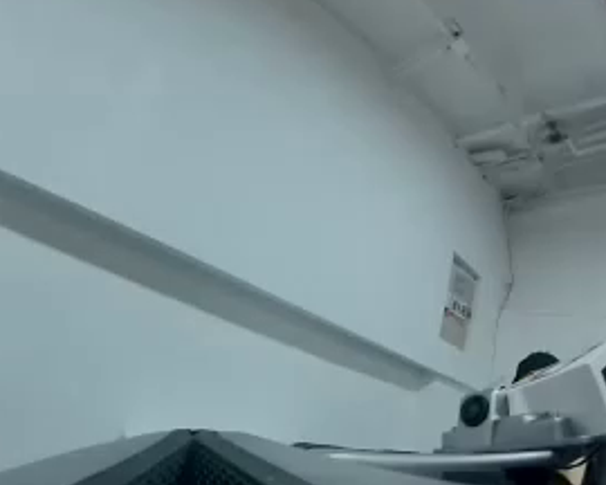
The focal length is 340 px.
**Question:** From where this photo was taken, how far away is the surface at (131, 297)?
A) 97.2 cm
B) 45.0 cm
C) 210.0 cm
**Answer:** A

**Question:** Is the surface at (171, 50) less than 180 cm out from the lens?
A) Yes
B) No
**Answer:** A

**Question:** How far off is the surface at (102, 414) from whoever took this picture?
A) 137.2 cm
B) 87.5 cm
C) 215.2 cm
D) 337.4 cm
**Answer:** B

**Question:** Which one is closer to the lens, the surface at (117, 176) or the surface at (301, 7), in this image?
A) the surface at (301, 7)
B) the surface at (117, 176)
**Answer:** B

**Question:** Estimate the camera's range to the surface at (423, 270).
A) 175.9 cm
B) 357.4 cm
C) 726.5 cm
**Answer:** A

